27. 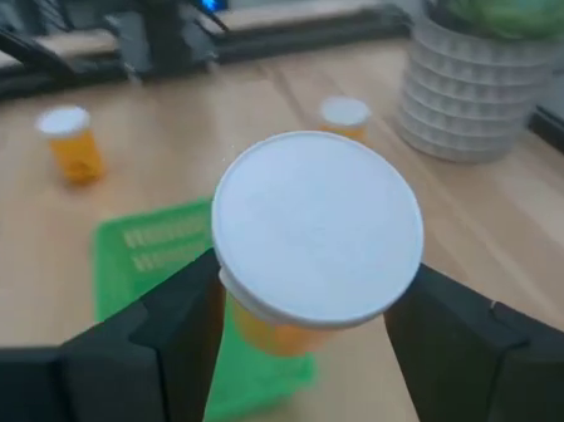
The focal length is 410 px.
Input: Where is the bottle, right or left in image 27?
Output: Left
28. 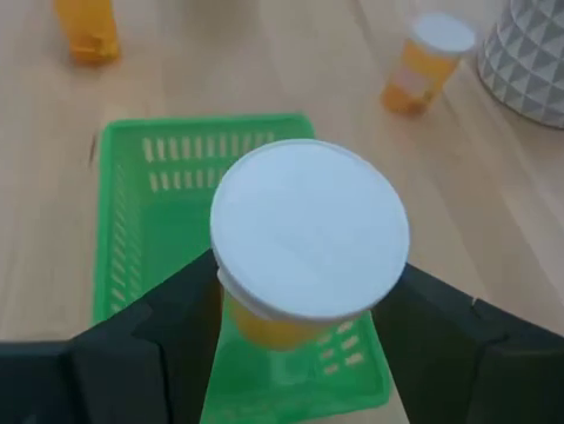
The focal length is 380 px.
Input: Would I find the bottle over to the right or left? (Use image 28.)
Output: Right
